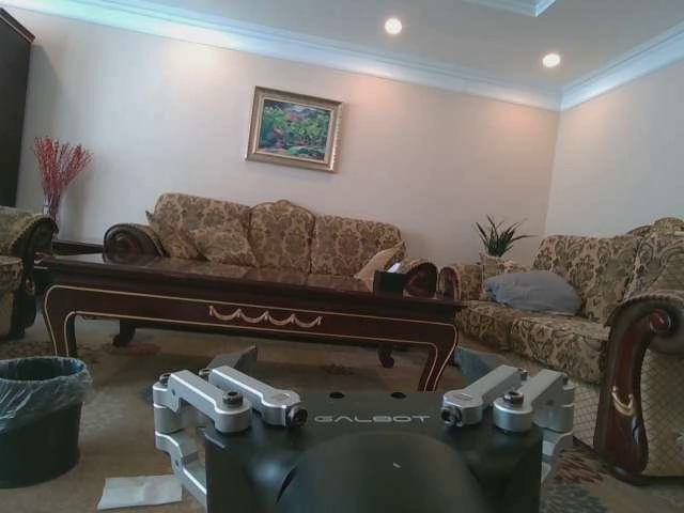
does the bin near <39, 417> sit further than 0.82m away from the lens yes
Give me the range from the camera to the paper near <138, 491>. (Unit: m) 1.07m
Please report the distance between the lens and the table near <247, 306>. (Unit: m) 1.72m
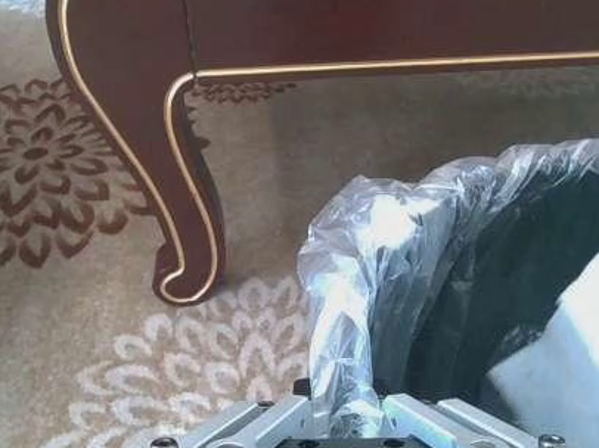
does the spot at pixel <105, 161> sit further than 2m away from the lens no
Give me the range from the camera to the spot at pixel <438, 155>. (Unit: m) 1.02m
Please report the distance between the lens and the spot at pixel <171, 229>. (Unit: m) 0.68m
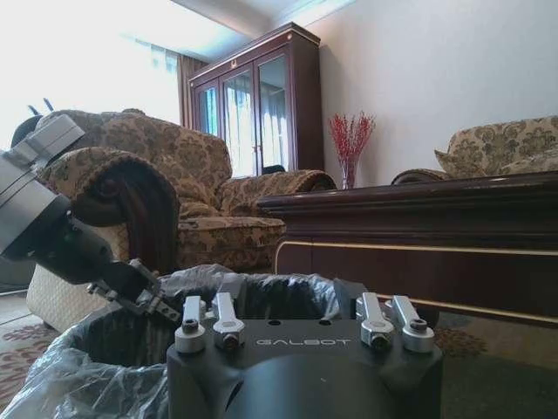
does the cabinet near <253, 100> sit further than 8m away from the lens no
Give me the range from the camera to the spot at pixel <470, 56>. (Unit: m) 2.39m
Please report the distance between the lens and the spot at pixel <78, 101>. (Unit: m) 3.28m
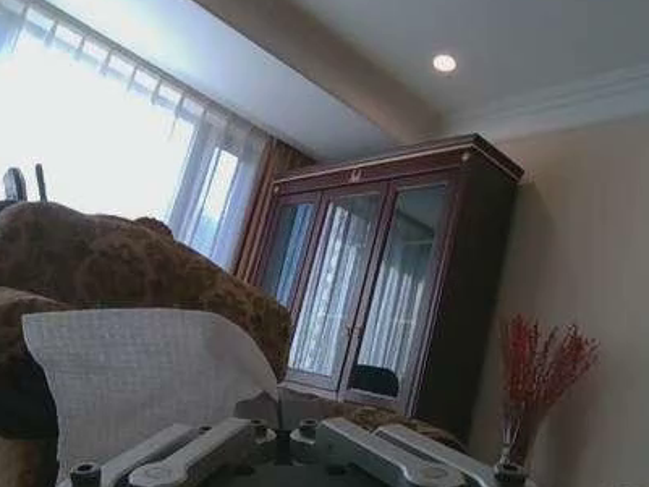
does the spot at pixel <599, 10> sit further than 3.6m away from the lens no
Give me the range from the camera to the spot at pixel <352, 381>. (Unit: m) 3.19m
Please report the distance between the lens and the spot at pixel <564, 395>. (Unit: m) 2.82m
